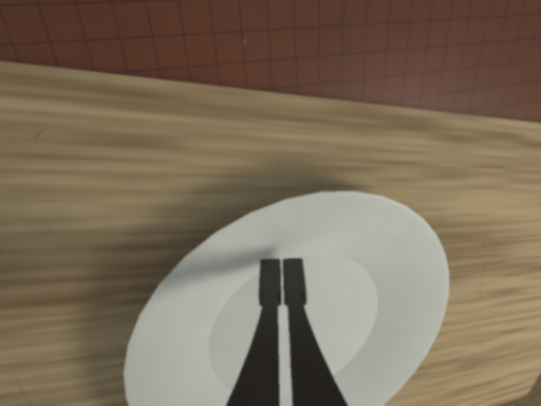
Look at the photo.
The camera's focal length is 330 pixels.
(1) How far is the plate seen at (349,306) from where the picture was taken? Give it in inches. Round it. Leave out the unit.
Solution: 8
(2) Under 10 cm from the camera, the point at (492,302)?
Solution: no
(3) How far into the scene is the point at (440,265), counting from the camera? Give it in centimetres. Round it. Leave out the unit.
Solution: 19
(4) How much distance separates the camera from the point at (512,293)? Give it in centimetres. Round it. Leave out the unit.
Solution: 25
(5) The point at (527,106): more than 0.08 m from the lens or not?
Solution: yes
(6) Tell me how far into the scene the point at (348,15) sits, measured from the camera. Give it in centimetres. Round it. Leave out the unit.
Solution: 14
